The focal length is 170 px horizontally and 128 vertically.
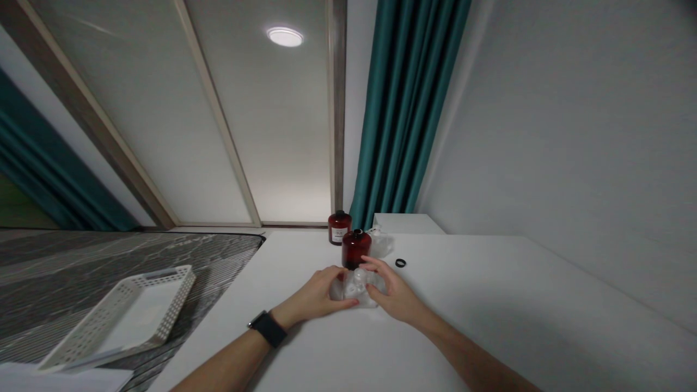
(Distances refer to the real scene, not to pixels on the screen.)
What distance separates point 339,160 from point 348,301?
1123 millimetres

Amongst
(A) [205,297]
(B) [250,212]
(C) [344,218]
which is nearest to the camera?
(C) [344,218]

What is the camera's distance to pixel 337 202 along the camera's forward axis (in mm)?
1486

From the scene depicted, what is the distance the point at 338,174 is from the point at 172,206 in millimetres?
1891

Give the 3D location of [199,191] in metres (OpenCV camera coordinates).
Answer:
(-1.414, -0.095, 1.628)

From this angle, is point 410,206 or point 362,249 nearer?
point 362,249

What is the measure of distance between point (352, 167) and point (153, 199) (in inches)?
80.30

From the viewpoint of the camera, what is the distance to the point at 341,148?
119.7 centimetres

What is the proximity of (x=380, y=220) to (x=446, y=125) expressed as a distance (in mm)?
984

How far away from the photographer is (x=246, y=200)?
1644 millimetres

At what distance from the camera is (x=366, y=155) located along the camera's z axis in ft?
3.61

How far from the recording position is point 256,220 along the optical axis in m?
1.87

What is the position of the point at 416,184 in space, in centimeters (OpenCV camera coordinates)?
(49.5, -13.2, 123.0)

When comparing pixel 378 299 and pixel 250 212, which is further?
pixel 250 212

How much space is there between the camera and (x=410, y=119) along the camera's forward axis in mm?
965

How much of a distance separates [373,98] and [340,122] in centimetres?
26.5

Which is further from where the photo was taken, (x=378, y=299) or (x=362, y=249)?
(x=362, y=249)

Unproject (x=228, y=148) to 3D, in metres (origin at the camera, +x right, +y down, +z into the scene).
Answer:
(-0.915, -0.505, 1.308)

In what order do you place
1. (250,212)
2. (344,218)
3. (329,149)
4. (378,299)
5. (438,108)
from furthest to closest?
1. (250,212)
2. (329,149)
3. (438,108)
4. (344,218)
5. (378,299)

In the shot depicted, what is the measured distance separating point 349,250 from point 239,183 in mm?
1473

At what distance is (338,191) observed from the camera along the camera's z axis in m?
1.42

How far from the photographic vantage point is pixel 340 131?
111.9 cm

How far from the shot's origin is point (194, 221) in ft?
6.47
